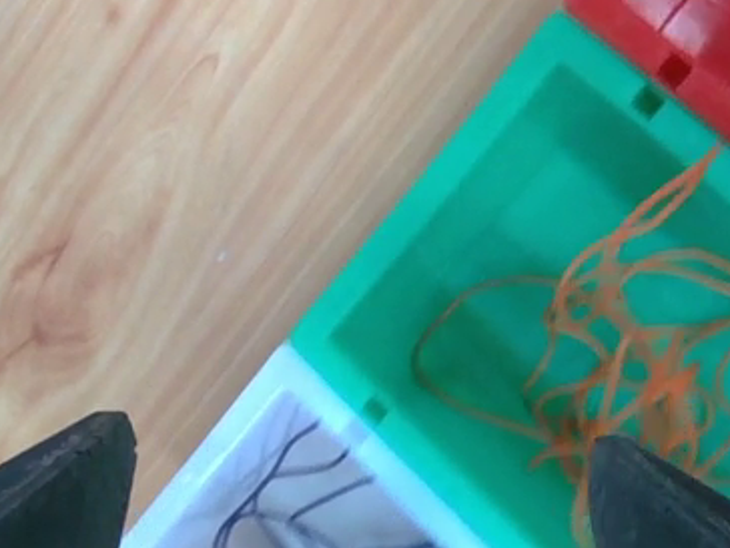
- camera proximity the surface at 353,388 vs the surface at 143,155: the surface at 353,388
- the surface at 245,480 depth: 314 millimetres
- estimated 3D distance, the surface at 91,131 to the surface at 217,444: 173 millimetres
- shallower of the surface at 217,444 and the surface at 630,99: the surface at 630,99
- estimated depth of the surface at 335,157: 338 millimetres
